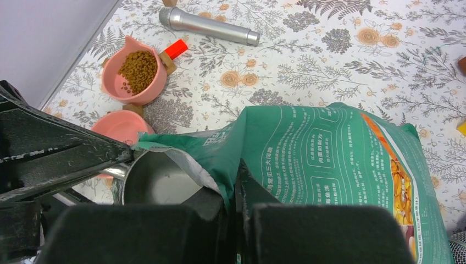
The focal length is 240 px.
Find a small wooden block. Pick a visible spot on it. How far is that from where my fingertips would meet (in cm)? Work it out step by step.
Where the fingertips would meet: at (233, 164), depth ≈ 14.9 cm
Small wooden block: at (168, 64), depth ≈ 49.9 cm
Forward = object depth - fingertip depth = 49.9 - 14.9 = 35.0 cm
Right of the fingertips ≈ -13.9 cm
Down from the fingertips ≈ -16.6 cm
Total distance = √(forward² + right² + down²) = √(35.0² + (-13.9)² + (-16.6)²) = 41.2 cm
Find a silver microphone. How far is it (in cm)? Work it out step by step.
Location: (178, 20)
Opposite edges: (159, 14), (258, 43)
Size in pixels = √((258 - 159)² + (43 - 14)²) = 103 px
Real size ≈ 23.3 cm
Depth = focal length · real size / size in pixels = 240 · 23.3 / 103 = 54.3 cm
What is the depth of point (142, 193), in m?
0.193
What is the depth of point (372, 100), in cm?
42.9
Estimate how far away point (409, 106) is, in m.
0.414
